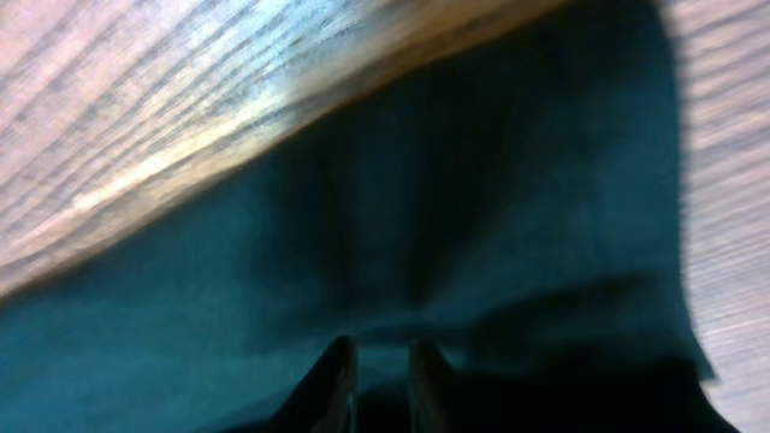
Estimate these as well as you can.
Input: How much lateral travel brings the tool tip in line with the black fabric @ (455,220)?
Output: right by 0.022 metres
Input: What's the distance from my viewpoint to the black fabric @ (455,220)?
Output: around 0.115 metres
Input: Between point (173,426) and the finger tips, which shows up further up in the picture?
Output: the finger tips
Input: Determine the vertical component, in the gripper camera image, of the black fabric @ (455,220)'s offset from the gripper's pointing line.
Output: up by 0.022 metres
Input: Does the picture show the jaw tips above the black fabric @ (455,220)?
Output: no
